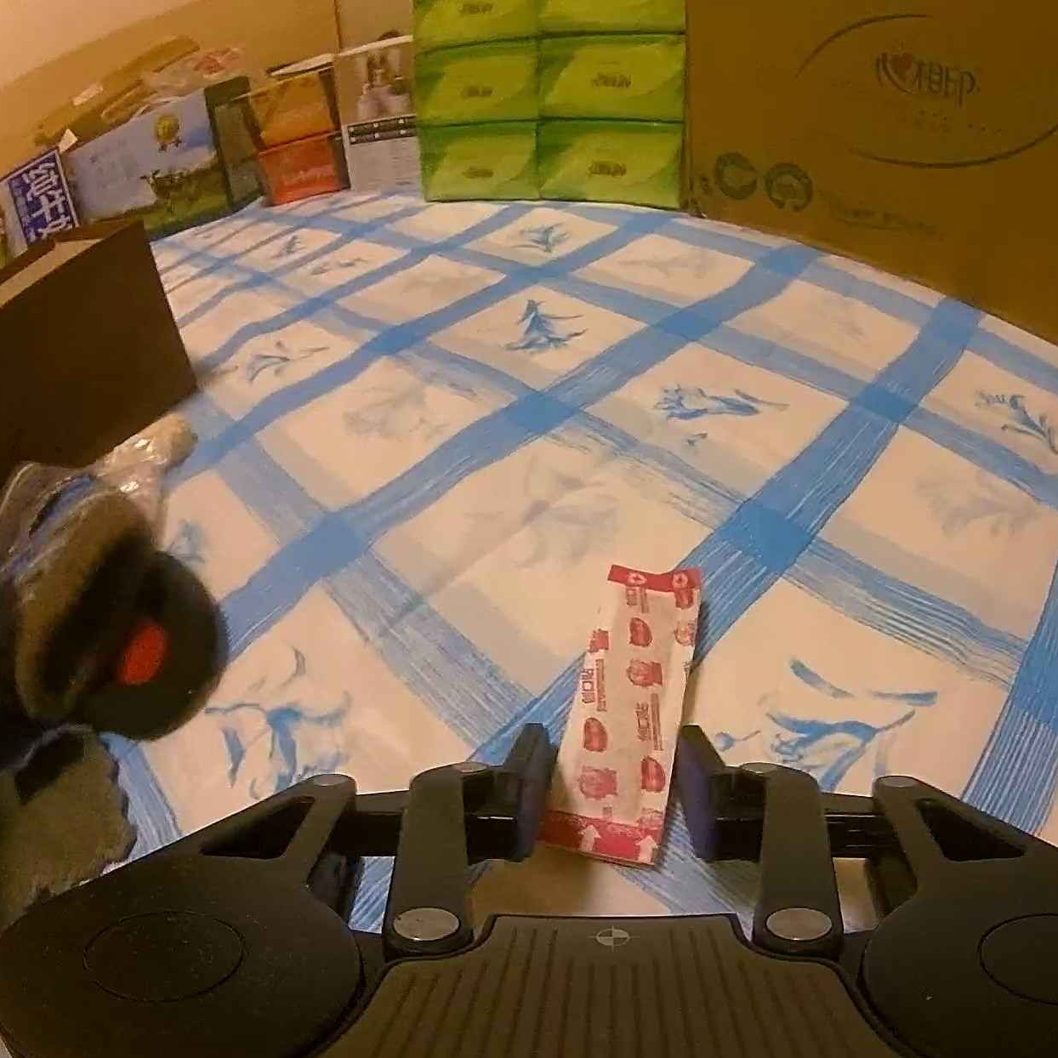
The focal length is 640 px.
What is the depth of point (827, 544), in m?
0.216
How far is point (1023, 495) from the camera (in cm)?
23.0
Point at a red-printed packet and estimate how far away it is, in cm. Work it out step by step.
Pixel: (634, 706)
Opposite edges: (572, 701), (682, 720)
Size in the image = sqrt((682 - 572)^2 + (720 - 701)^2) = 112 px
Actual size: about 2.6 cm
Distance = focal length * actual size / size in the image = 640 * 2.6 / 112 = 14.9 cm
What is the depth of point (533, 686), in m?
0.184
